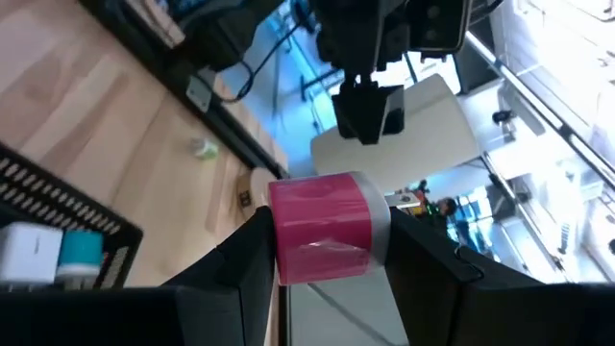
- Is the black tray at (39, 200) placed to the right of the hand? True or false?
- False.
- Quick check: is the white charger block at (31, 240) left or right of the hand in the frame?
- Left.
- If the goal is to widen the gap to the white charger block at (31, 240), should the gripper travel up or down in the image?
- Up.
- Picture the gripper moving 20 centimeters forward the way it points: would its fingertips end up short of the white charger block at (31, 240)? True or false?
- False.
